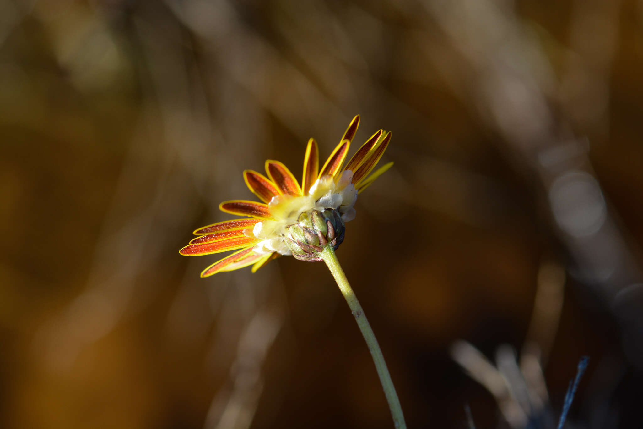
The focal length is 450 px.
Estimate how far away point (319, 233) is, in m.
0.055
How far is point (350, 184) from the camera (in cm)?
5.6
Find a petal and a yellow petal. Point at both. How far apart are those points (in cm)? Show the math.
Petal: pixel (218, 246), depth ≈ 5.5 cm
Yellow petal: pixel (310, 166), depth ≈ 5.3 cm
Difference across the image ≈ 1.5 cm
Depth difference = 5.5 - 5.3 = 0.2 cm
Total distance = √(difference across the image² + depth difference²) = √(1.5² + 0.2²) = 1.5 cm
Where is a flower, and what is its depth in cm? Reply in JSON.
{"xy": [293, 208], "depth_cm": 5.6}
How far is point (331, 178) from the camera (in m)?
0.054
